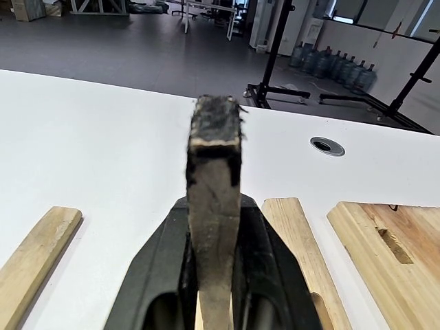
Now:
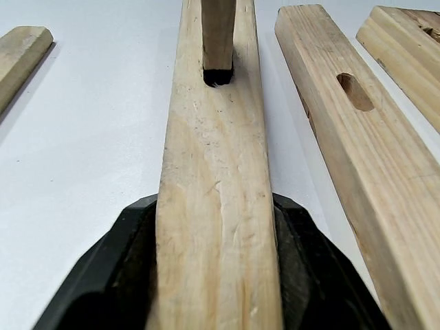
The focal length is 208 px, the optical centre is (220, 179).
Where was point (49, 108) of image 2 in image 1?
[66, 295]
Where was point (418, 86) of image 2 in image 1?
[378, 289]
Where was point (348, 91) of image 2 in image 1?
[318, 307]
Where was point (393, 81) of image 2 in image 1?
[358, 271]
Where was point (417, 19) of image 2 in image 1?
[374, 218]
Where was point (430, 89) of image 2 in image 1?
[387, 298]
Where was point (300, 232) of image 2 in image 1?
on the gripper
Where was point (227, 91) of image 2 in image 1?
out of view
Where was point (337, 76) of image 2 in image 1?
[309, 294]
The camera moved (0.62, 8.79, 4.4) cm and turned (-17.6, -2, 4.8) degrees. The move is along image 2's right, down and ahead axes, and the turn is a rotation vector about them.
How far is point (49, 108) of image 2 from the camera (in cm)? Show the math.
Match in image 1: (66, 295)
Lens distortion: small
Without the rotation = (66, 295) rotated by (17.6, 2, -4.8) degrees = (100, 230)
Disparity in y = 230 − 108 = 122 px
Pixels from centre = 230 − 179 = 51 px
Depth = (focal length × move down − pixels from centre × move ahead) / disparity = (208 × 8.79 − 51 × 4.4) / 122 = (1828.32 − 224.4) / 122 = 1603.92 / 122 = 13.1 cm
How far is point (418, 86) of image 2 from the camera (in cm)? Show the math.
Match in image 1: (378, 289)
Lens distortion: small
Without the rotation = (378, 289) rotated by (17.6, 2, -4.8) degrees = (379, 206)
Disparity in y = 206 − 86 = 120 px
Pixels from centre = 206 − 179 = 27 px
Depth = (focal length × move down − pixels from centre × move ahead) / disparity = (208 × 8.79 − 27 × 4.4) / 120 = (1828.32 − 118.8) / 120 = 1709.52 / 120 = 14.2 cm
